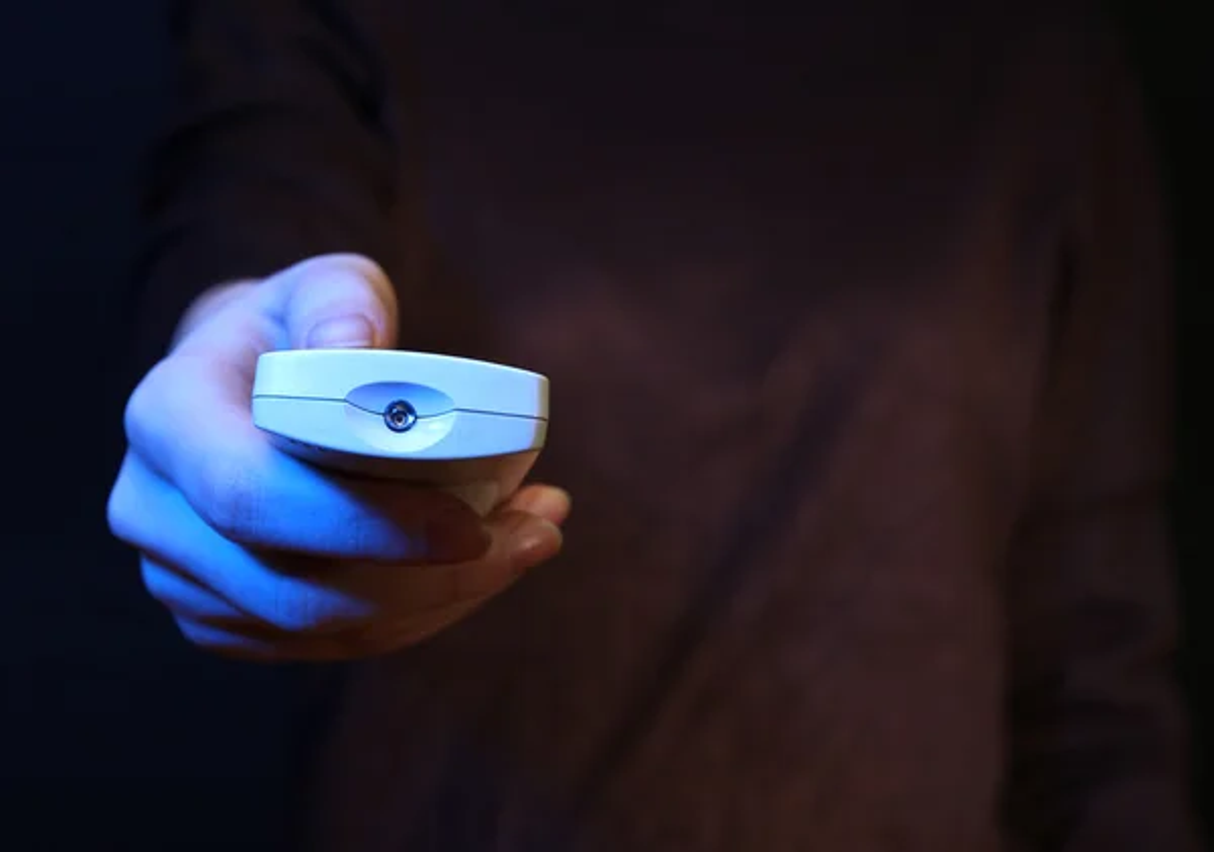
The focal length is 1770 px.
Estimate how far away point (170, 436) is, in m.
0.370
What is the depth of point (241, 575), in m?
0.374
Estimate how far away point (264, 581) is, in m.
0.370
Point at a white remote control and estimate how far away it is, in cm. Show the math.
Location: (405, 417)
Edges: (253, 393), (545, 438)
Size in the image = √((545 - 253)² + (438 - 393)²) = 295 px
True size ≈ 5.0 cm
Depth = focal length · true size / size in the image = 1770 · 5.0 / 295 = 30.0 cm
